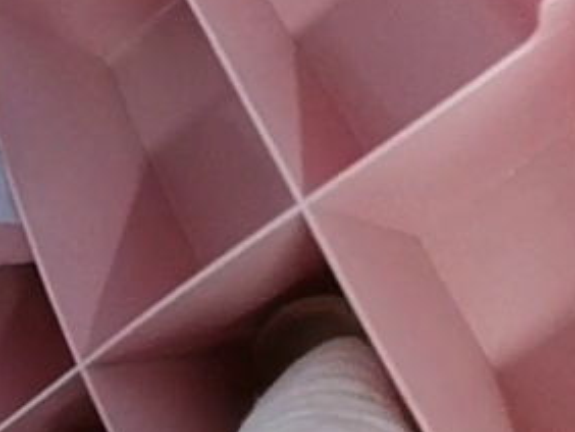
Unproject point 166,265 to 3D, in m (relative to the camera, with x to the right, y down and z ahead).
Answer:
(-0.033, 0.014, 0.185)

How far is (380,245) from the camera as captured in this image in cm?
13.7

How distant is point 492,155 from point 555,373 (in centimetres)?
5.6

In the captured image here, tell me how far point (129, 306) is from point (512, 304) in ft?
0.303

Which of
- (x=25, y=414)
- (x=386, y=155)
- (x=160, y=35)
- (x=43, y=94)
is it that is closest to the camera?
(x=386, y=155)

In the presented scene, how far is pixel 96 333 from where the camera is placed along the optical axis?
0.143 m

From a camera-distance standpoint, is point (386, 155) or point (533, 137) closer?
point (386, 155)

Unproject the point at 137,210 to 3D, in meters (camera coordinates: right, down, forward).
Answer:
(-0.042, -0.002, 0.190)

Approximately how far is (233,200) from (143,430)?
0.082 m

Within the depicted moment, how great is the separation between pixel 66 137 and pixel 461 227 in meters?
0.107

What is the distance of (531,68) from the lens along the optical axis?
0.355ft

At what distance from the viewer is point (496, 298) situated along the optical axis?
0.162 metres

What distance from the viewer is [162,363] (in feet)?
0.495

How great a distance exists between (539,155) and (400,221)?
41mm

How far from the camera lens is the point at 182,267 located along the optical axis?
190 millimetres

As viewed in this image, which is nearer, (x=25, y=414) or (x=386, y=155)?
(x=386, y=155)

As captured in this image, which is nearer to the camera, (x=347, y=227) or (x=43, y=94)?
(x=347, y=227)

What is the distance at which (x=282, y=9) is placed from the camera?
0.197 m

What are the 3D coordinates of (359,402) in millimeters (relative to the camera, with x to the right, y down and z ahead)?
(12, 30, 107)

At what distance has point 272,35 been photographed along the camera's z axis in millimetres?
172

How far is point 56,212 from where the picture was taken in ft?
0.517

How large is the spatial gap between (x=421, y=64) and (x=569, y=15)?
81 millimetres

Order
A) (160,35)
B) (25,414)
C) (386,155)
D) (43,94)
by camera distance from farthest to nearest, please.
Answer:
1. (160,35)
2. (43,94)
3. (25,414)
4. (386,155)
